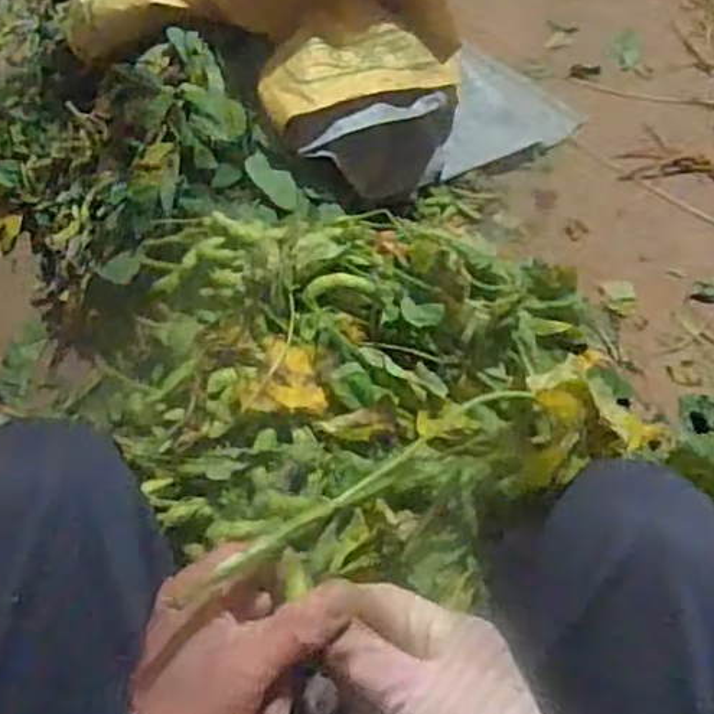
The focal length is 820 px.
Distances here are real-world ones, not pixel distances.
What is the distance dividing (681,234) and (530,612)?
0.906 meters

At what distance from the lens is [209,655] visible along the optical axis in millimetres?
410

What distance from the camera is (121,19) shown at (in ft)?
3.288

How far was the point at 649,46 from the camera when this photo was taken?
153.2 centimetres

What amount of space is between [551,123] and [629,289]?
1.153 ft

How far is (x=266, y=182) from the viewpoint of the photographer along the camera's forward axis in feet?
3.193

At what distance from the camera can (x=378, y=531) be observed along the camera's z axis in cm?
57.3

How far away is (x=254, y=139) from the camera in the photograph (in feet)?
3.242

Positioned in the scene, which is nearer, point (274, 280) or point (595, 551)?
point (595, 551)

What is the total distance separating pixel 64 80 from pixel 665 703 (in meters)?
1.044

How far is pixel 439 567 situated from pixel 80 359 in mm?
707

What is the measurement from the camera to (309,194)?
1.021 m

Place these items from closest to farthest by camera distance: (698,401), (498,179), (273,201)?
(273,201), (698,401), (498,179)

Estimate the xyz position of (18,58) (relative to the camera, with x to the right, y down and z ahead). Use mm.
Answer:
(-618, -544, 1368)

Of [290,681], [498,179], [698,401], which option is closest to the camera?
[290,681]

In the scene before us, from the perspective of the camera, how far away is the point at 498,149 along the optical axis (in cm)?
135.5

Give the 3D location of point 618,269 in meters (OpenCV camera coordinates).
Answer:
(0.371, -0.140, 1.249)

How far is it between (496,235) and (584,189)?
7.39 inches

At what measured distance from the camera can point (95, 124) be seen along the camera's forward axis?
107.7 cm

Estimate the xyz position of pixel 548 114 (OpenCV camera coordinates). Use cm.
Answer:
(32.0, -42.1, 140.0)

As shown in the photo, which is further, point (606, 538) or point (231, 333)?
point (231, 333)

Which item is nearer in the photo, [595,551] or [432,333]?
[595,551]
